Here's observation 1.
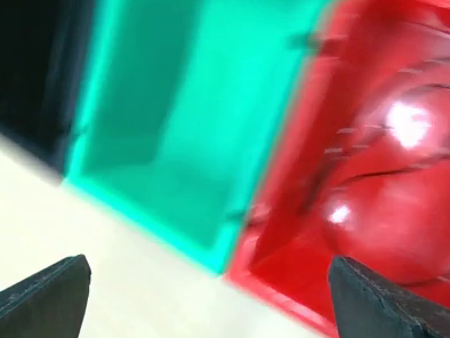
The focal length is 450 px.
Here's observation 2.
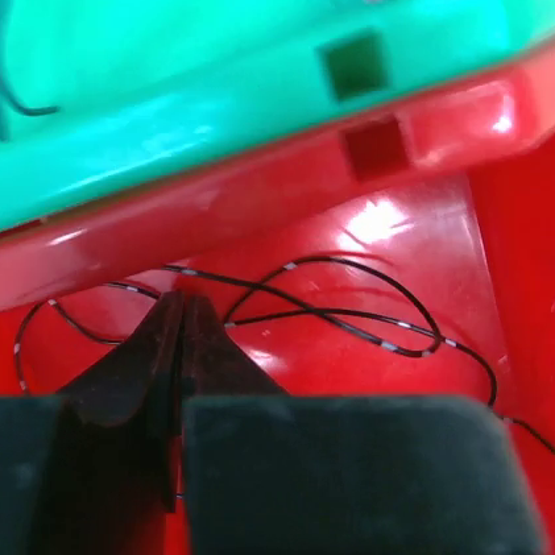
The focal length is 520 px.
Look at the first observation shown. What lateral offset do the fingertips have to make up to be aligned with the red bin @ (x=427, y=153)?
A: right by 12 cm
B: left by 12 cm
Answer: A
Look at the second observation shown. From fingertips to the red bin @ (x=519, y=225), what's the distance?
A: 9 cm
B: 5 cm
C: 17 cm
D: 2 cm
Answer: A
